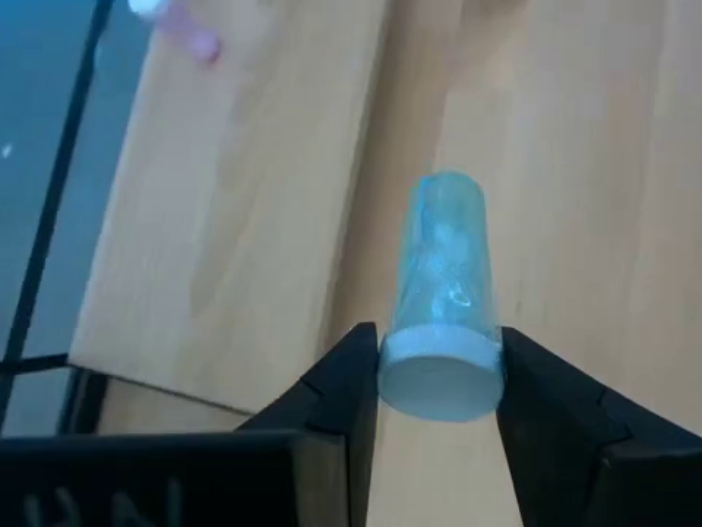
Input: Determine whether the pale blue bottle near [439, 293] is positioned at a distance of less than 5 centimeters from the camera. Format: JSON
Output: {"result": false}
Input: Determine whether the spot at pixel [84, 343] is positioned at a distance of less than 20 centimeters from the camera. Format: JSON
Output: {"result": false}
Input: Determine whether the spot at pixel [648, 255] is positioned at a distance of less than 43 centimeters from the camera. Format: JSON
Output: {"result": true}
